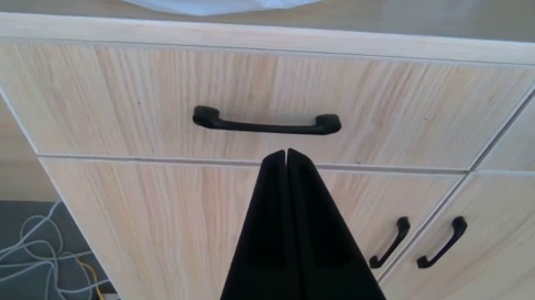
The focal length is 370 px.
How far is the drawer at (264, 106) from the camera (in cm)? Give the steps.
Real size ≈ 37.5 cm
Endpoints: (8, 96), (507, 116)
Size in the image = sqrt((507 - 8)^2 + (116 - 96)^2) = 499 px
Distance = focal length * real size / size in the image = 370 * 37.5 / 499 = 27.8 cm
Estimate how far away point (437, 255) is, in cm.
47.4
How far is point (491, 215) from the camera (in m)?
0.41
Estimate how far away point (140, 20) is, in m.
0.23
